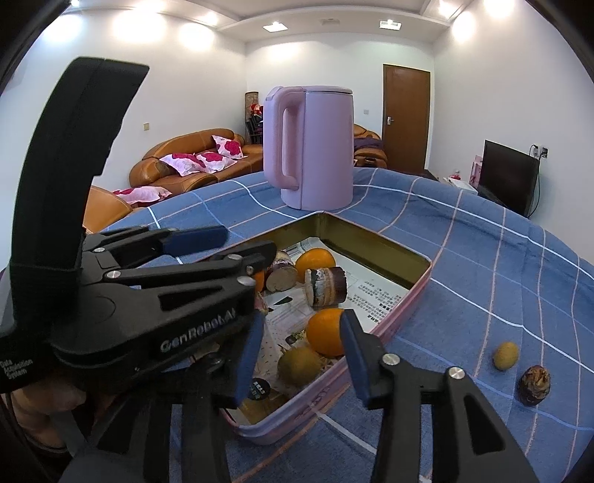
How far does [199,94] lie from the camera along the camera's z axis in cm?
253.1

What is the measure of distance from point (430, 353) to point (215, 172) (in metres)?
2.455

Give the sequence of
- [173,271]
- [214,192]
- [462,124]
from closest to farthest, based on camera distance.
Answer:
[173,271], [214,192], [462,124]

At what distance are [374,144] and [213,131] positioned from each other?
2.400 metres

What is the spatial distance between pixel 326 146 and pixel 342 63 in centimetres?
421.5

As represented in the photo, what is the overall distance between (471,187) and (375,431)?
2.266 m

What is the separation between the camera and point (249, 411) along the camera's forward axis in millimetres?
123

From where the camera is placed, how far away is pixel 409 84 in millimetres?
2849

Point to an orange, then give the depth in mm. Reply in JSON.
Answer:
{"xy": [327, 330], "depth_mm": 149}

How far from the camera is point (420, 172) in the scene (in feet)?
12.171

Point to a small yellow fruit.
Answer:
[506, 355]

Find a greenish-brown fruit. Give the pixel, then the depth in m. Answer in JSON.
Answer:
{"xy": [299, 365], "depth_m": 0.137}

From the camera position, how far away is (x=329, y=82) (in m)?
3.193

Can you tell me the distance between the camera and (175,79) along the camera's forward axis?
202.4cm

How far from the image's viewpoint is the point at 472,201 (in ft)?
0.964

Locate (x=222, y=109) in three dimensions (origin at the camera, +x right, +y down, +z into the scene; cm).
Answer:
(-129.6, -246.0, 309.9)

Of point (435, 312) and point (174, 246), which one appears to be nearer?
point (174, 246)

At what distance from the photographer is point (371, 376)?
0.068m

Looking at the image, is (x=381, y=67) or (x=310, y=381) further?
(x=381, y=67)

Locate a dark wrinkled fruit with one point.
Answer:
[535, 384]

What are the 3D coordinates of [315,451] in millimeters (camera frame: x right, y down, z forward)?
(10, 120, 102)
